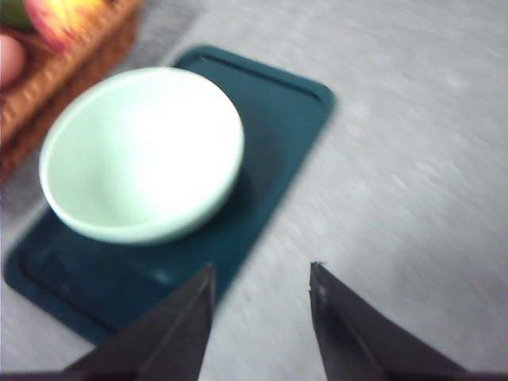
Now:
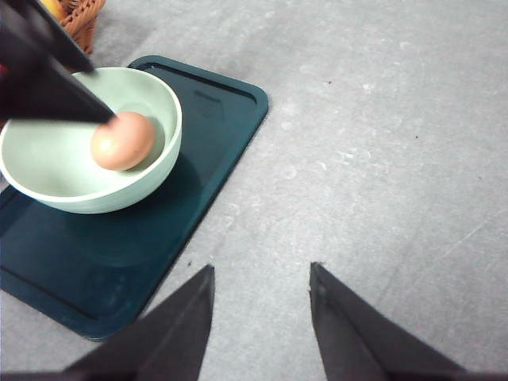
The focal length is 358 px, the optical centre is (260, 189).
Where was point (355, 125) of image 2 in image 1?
[438, 131]
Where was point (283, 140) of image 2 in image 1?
[350, 149]
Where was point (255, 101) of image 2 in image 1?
[319, 102]
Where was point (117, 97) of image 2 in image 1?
[170, 103]
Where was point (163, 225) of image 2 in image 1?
[218, 246]
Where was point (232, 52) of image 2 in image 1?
[293, 39]
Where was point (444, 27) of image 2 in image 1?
out of view
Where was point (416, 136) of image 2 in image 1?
out of view
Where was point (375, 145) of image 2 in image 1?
[462, 157]
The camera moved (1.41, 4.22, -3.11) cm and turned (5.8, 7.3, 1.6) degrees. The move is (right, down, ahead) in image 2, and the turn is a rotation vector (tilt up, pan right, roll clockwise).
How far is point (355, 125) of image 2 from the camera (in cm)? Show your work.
Match in image 1: (438, 131)
Lens distortion: small
Without the rotation = (438, 131) rotated by (-5.8, -7.3, -1.6) degrees = (382, 166)
Shift in y = 166 - 125 = 41 px
Pixels from centre = 166 - 189 = -23 px
Depth = (focal length × move down - pixels from centre × move ahead) / shift = (358 × 4.22 - (-23) × (-3.11)) / 41 = (1510.76 - 71.53) / 41 = 1439.23 / 41 = 35.1 cm
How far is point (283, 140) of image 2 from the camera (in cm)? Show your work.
Match in image 1: (350, 149)
Lens distortion: small
Without the rotation = (350, 149) rotated by (-5.8, -7.3, -1.6) degrees = (302, 184)
Shift in y = 184 - 140 = 44 px
Pixels from centre = 184 - 189 = -5 px
Depth = (focal length × move down - pixels from centre × move ahead) / shift = (358 × 4.22 - (-5) × (-3.11)) / 44 = (1510.76 - 15.55) / 44 = 1495.21 / 44 = 34.0 cm
